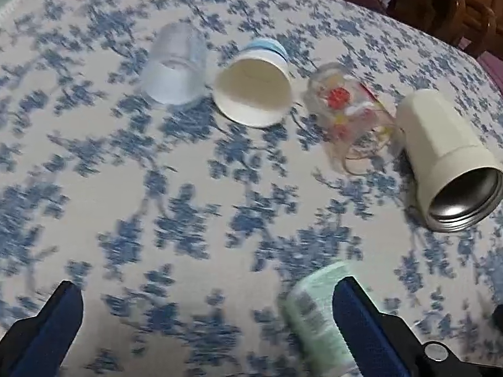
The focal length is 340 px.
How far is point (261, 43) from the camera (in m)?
0.31
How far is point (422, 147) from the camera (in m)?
0.27
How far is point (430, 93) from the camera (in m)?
0.29
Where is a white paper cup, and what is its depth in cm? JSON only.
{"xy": [253, 90], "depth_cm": 28.8}
